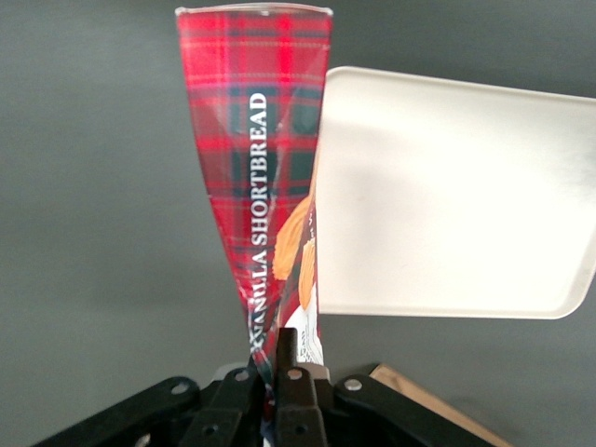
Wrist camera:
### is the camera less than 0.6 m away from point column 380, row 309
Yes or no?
Yes.

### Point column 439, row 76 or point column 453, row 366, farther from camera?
Looking at point column 439, row 76 and point column 453, row 366, the one further back is point column 453, row 366.

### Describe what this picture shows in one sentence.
A black gripper holds a red tartan packet of vanilla shortbread above a grey surface, with a cream-coloured tray beside it.

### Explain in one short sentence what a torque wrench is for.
It tightens a bolt or nut to a specific torque.

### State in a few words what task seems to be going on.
Picking up and moving a snack packet

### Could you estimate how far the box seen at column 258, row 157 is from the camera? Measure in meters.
The box seen at column 258, row 157 has a depth from the camera of 0.096 m.

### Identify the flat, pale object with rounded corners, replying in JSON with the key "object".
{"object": "tray"}

